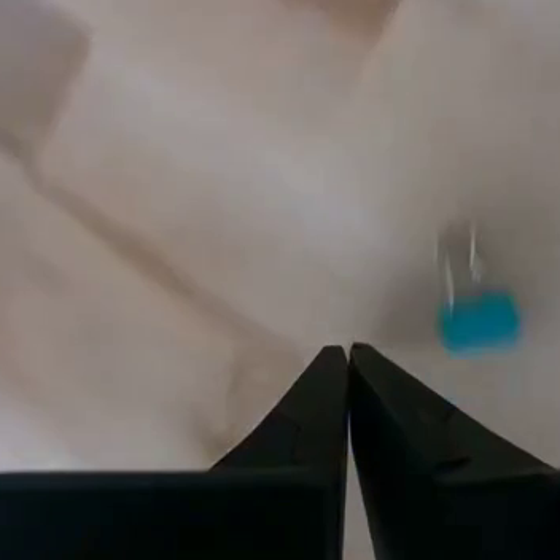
Prompt: open gripper how much for the small blue eraser at <479, 323>, in inches?
Response: 0.5

Prompt: Tell me how long the small blue eraser at <479, 323> is, end to end. Give it in inches.
Response: 0.7

